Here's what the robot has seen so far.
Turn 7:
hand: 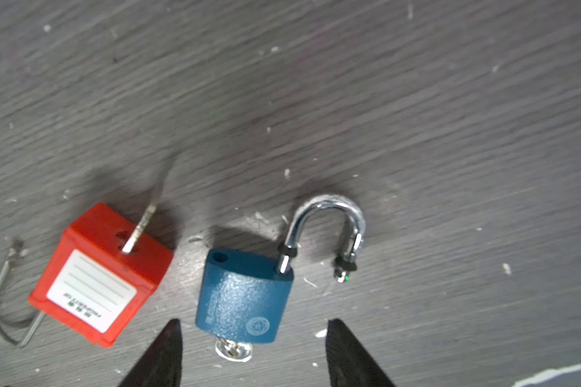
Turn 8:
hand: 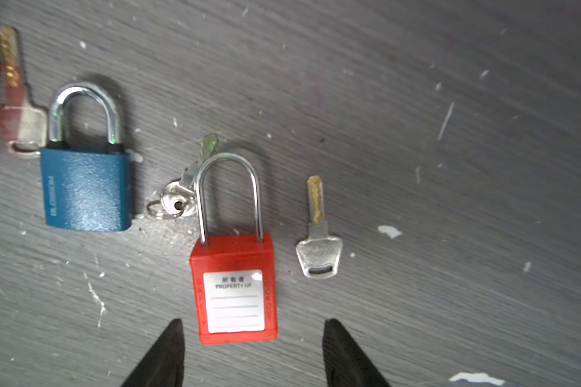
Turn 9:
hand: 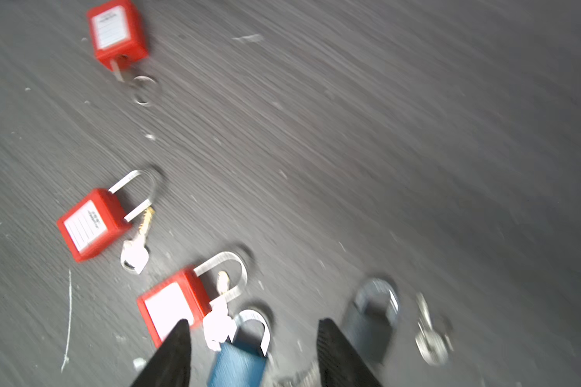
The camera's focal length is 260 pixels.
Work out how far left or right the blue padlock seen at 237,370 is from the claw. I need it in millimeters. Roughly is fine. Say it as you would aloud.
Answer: Twelve millimetres to the left
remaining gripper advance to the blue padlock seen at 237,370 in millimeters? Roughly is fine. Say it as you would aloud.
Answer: Forty-nine millimetres
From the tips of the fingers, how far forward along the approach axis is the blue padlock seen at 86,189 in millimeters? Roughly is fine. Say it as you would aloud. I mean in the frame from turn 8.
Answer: Forty-one millimetres
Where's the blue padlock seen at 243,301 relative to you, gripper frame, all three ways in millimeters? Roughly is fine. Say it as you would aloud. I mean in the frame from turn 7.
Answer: Four millimetres to the left, then two millimetres up, then ten millimetres forward
